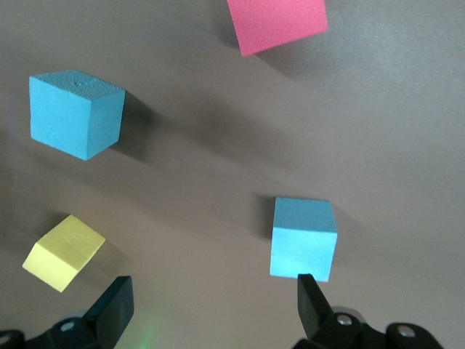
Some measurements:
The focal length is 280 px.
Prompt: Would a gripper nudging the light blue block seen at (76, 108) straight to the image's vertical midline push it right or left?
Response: Right

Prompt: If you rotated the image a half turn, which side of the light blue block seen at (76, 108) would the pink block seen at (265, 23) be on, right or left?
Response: Left

